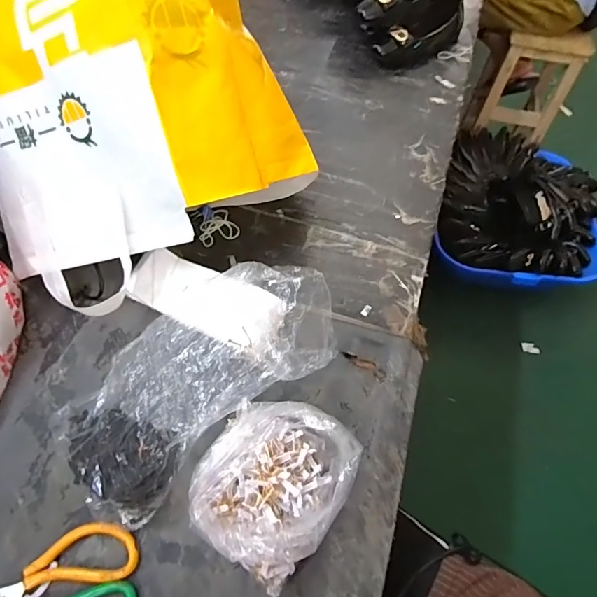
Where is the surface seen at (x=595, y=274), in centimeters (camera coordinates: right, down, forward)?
(87.8, -7.1, 130.0)

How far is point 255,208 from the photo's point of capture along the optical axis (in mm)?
639

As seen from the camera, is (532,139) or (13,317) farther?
(532,139)

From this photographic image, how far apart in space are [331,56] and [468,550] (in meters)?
0.888

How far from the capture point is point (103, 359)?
1.703ft

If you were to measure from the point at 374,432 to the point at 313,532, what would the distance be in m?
0.147

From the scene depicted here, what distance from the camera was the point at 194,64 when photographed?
1.483 ft

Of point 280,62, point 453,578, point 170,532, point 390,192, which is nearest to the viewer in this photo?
point 170,532

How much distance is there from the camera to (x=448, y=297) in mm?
1309

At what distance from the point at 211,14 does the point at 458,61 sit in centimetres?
61.1

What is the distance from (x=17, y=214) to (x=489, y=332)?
1.238 m

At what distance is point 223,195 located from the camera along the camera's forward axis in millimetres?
489

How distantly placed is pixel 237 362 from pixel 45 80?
1.220 feet

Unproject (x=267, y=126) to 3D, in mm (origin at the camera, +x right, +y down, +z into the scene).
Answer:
(-37, -201, 515)

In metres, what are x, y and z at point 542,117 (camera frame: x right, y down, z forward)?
(0.848, -0.629, 1.549)

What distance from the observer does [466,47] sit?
90.4cm

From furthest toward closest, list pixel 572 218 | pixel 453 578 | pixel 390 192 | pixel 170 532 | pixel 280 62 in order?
pixel 572 218 > pixel 280 62 > pixel 390 192 > pixel 453 578 > pixel 170 532

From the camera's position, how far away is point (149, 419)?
39.7 cm

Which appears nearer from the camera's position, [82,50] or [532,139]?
[82,50]

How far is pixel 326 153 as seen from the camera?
2.372 ft

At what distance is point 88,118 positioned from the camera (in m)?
0.470

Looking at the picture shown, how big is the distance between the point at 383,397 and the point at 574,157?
188.4 cm
